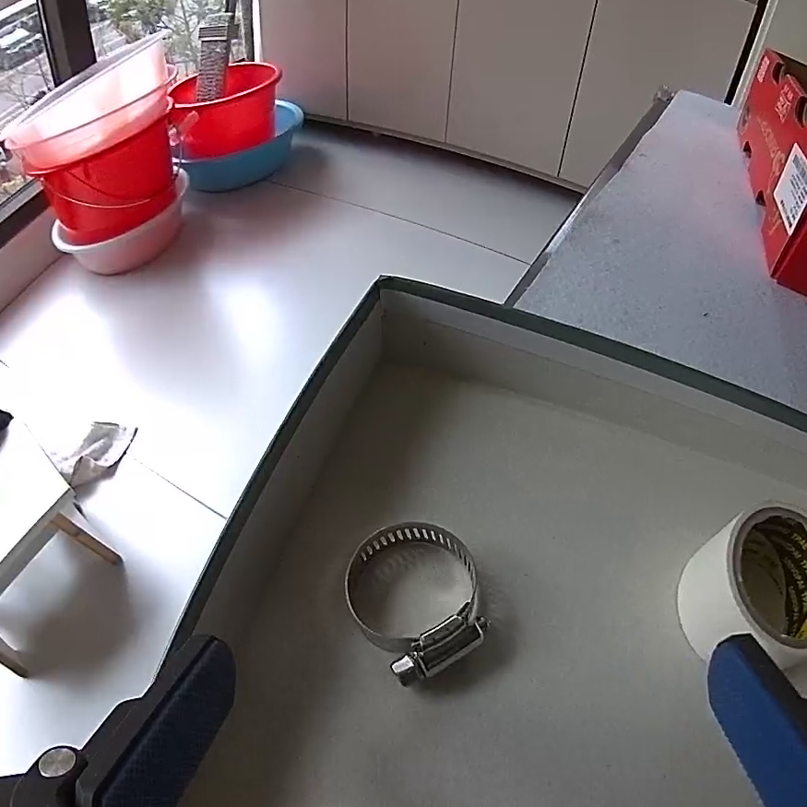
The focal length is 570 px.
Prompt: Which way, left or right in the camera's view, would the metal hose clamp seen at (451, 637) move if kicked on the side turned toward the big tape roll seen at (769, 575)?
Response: left

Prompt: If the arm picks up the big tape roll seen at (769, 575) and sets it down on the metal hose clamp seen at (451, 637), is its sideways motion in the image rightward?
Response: no

